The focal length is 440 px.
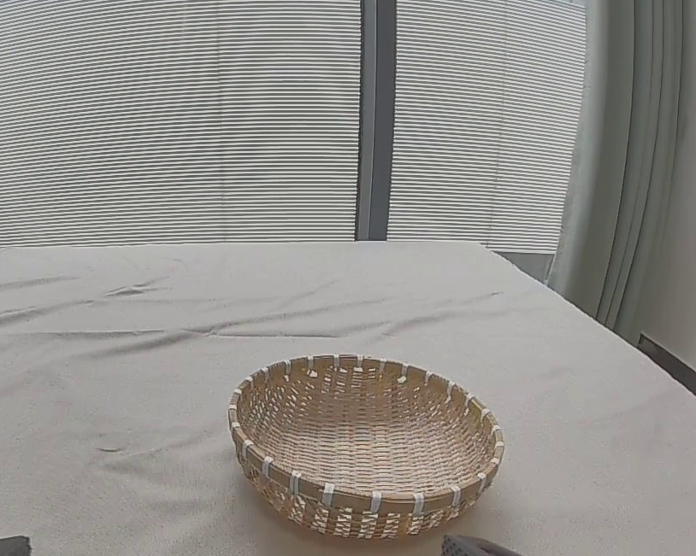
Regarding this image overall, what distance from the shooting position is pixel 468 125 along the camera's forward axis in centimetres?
141.8

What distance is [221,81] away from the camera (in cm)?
133.4

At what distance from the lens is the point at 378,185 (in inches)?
56.37

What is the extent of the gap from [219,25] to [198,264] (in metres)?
0.788

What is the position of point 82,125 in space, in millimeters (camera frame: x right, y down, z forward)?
(-847, -532, 1267)

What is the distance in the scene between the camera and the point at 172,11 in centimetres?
123.2

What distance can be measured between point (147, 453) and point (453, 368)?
0.471 meters

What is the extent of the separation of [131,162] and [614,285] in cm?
170.5

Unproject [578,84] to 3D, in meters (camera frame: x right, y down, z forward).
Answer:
(0.791, -0.645, 1.422)

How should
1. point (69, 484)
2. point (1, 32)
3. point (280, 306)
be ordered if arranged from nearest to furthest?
point (69, 484) → point (280, 306) → point (1, 32)

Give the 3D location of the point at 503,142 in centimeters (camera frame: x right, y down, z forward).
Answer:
(51.3, -43.9, 144.9)

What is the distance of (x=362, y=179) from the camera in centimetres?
147.5

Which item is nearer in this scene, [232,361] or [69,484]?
[69,484]

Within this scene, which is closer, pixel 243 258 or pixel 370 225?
pixel 243 258

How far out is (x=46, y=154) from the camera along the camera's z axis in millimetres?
1261

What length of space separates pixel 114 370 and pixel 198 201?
92.9 cm

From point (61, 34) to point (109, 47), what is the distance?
0.182 metres

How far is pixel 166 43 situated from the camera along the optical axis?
1.258 meters

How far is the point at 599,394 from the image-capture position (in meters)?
0.660

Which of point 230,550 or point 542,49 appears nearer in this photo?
point 230,550

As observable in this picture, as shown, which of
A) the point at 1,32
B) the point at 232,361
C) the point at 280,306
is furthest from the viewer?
the point at 1,32

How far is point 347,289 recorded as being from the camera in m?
1.007

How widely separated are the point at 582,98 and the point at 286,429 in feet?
4.730
